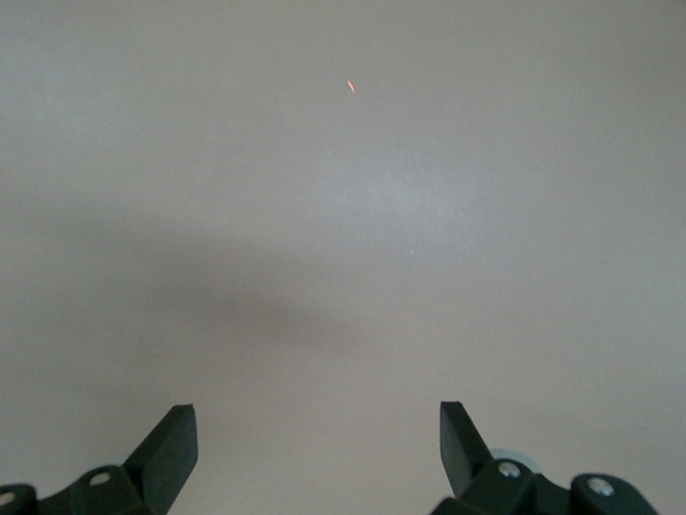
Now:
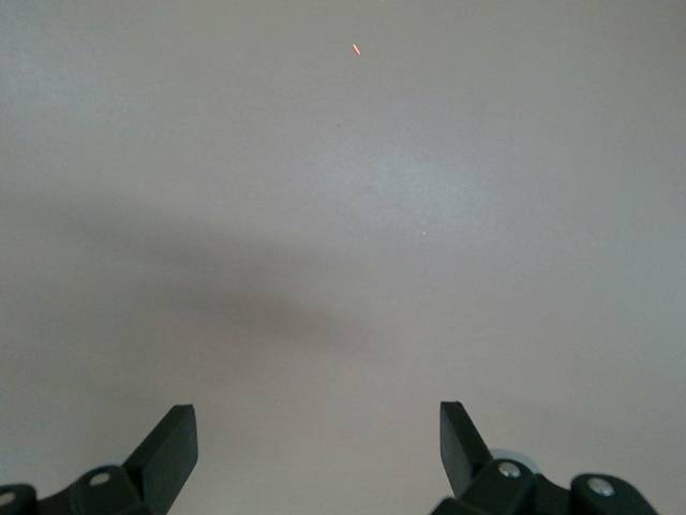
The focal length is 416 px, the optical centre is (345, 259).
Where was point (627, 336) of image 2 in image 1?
[597, 345]
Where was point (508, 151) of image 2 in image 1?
[488, 178]
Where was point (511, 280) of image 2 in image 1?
[491, 295]
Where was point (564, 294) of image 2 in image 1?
[539, 307]
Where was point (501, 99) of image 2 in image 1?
[481, 131]
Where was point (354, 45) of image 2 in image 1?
[348, 82]
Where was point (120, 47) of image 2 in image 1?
[136, 82]
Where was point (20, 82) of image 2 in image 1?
[44, 113]
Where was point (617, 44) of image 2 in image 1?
[584, 83]
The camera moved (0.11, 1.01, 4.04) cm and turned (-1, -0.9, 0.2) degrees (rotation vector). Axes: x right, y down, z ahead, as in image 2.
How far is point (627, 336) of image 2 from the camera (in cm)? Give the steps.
Match in image 1: (597, 345)
Lens distortion: small
Corrected for the turn = (597, 345) rotated by (1, 0.9, -0.2) degrees = (605, 337)
Parallax in x = 605 - 627 = -22 px
Pixels from centre = 605 - 345 = 260 px
Depth = (focal length × move right - pixels from centre × move ahead) / parallax = (416 × 0.11 - 260 × 4.04) / (-22) = (45.76 - 1050.4) / (-22) = -1004.64 / (-22) = 45.7 cm
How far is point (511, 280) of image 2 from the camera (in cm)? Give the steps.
Match in image 1: (491, 295)
Lens distortion: small
Corrected for the turn = (491, 295) rotated by (1, 0.9, -0.2) degrees = (498, 287)
Parallax in x = 498 - 511 = -13 px
Pixels from centre = 498 - 345 = 153 px
Depth = (focal length × move right - pixels from centre × move ahead) / parallax = (416 × 0.11 - 153 × 4.04) / (-13) = (45.76 - 618.12) / (-13) = -572.36 / (-13) = 44.0 cm
